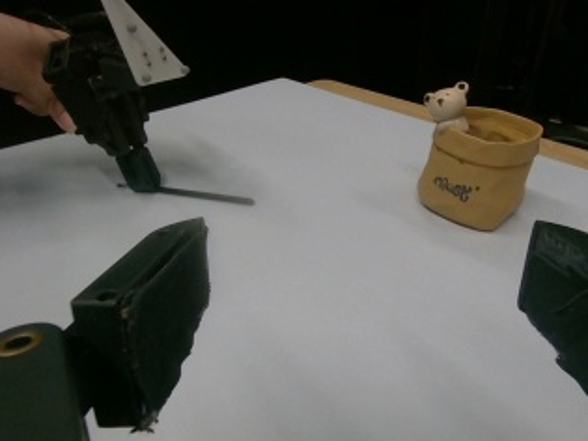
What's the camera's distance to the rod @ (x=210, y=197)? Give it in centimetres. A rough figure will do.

38

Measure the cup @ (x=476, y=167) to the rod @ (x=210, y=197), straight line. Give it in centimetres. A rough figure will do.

24

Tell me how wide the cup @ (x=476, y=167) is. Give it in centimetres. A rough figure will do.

8

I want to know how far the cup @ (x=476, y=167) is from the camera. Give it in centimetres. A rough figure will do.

30

